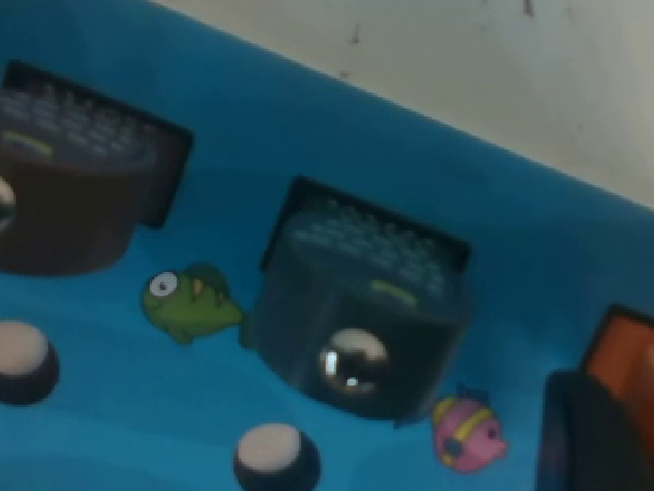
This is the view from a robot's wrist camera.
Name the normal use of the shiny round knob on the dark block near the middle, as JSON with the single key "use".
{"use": "gripping or lifting the block"}
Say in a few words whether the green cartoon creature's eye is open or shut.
open
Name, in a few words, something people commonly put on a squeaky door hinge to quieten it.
a little oil
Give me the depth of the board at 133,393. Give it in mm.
Around 139 mm.
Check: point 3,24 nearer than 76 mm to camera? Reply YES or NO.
NO
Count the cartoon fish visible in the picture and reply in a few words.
two fish
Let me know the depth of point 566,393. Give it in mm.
Its depth is about 112 mm.
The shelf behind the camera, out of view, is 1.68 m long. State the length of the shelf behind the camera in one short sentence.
The shelf behind the camera is 1.68 m long.
